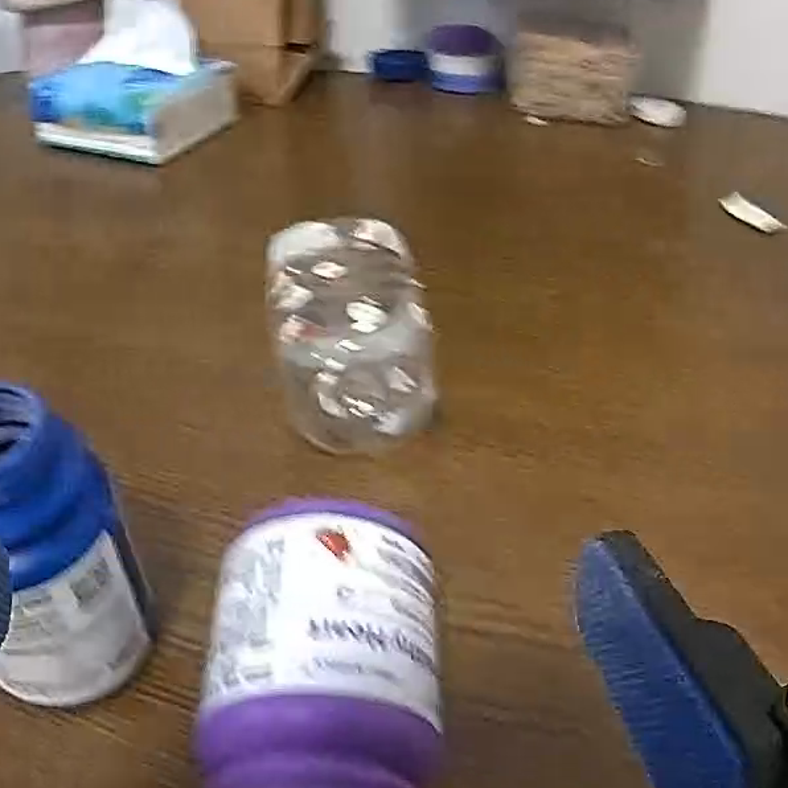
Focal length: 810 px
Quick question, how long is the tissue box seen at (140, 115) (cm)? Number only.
16.7
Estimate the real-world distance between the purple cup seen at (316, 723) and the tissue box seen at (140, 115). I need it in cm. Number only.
47.9
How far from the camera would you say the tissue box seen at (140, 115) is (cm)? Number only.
56.8
